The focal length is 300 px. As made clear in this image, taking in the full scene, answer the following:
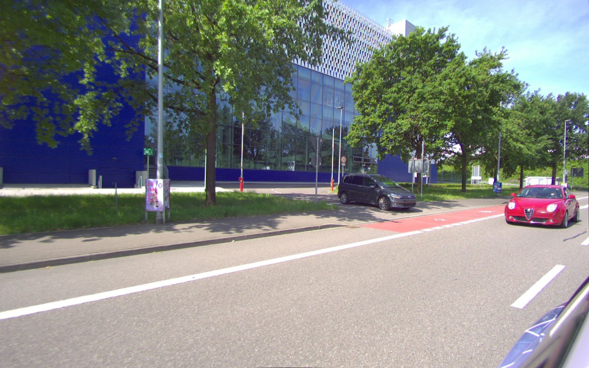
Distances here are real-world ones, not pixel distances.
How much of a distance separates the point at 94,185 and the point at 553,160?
198 feet

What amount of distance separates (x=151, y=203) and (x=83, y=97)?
7108mm

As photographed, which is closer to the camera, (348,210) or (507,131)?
(348,210)

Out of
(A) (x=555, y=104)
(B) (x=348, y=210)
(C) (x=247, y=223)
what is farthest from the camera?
(A) (x=555, y=104)

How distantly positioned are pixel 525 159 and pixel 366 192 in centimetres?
3985

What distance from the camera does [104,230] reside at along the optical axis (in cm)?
754

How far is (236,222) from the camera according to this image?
9390 millimetres

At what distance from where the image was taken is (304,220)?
33.3ft

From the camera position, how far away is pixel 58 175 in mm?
21575

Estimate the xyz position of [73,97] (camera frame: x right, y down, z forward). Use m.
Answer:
(-9.15, -3.36, 12.85)

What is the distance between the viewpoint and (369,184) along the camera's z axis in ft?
52.4

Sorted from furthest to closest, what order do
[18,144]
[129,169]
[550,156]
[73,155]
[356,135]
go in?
1. [550,156]
2. [356,135]
3. [129,169]
4. [73,155]
5. [18,144]

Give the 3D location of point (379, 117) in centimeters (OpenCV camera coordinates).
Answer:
(707, -483, 2429)

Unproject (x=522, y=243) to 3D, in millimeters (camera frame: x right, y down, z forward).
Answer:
(5655, 1482, 7410)

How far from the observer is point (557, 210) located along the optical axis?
32.9 ft

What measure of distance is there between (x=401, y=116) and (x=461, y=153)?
14273 millimetres

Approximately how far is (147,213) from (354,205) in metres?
10.1

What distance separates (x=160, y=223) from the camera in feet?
28.3

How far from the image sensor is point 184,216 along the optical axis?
963 centimetres

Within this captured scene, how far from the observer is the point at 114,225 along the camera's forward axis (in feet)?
26.8

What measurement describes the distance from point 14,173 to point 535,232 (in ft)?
91.3

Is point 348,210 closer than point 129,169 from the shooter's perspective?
Yes

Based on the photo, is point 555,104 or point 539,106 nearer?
point 539,106
